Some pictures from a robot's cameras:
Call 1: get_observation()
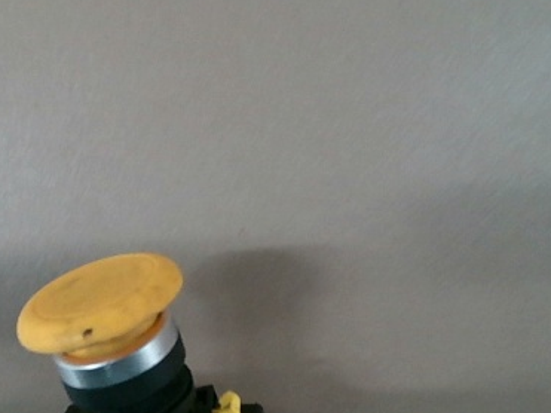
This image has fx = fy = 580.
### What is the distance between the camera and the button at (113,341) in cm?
about 12.3 centimeters

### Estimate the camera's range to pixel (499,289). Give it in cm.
about 18.2 centimeters

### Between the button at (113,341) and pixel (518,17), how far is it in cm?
about 14.8 centimeters

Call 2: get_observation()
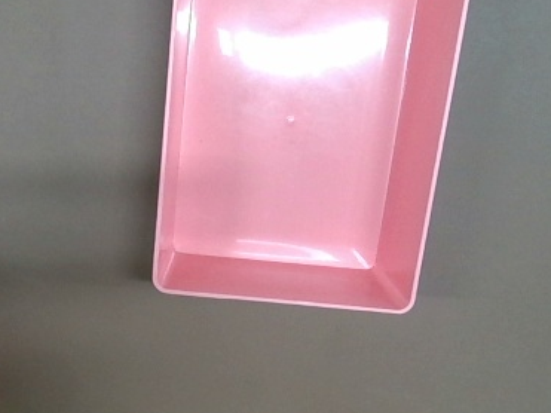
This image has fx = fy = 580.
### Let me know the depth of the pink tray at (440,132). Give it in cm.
about 51.2 centimeters

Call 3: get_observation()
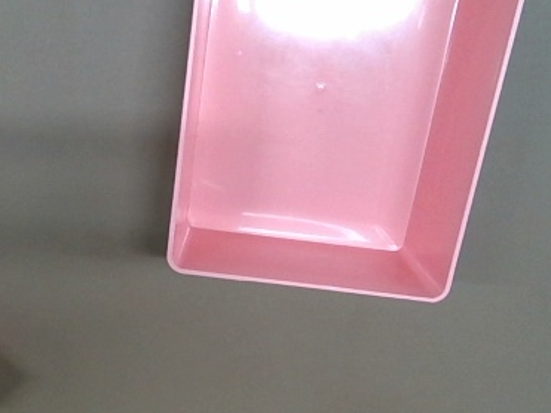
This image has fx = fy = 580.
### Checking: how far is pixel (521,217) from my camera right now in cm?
about 59.9 centimeters

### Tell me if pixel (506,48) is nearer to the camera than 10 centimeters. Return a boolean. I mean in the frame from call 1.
false

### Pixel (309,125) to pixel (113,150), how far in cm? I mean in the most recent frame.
about 18.9 centimeters

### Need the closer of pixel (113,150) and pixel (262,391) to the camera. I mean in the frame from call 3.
pixel (113,150)

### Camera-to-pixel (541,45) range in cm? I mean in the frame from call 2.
about 60.4 centimeters

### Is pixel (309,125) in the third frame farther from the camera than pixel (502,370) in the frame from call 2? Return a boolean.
false

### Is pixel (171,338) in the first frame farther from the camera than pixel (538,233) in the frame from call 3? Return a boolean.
false

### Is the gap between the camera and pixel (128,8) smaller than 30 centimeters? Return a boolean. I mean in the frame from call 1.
true

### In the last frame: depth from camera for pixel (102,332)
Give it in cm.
about 59.3 centimeters

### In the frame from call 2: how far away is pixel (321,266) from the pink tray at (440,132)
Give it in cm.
about 19.3 centimeters

